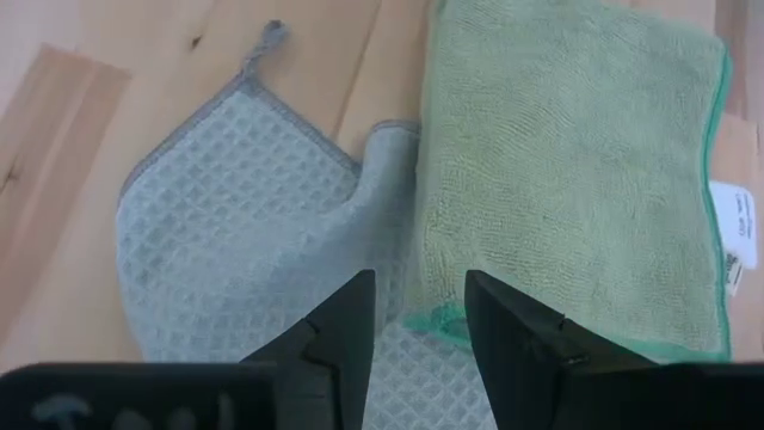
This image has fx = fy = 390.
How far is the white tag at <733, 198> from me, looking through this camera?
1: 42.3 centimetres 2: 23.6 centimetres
2
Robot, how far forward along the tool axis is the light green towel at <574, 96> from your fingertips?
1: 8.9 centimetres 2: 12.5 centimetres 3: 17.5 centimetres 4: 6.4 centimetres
2
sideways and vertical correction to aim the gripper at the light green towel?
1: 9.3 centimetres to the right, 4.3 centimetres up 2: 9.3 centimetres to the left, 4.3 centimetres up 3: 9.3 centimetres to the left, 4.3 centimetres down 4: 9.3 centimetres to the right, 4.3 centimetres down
1
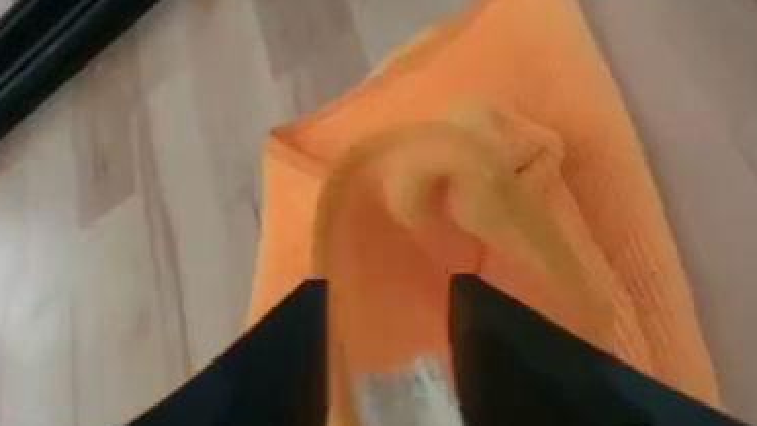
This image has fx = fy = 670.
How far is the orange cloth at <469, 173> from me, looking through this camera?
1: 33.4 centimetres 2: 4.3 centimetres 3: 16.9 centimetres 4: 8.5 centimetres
3
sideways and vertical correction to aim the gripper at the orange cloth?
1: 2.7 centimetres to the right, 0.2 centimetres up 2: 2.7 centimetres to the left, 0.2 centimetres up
1
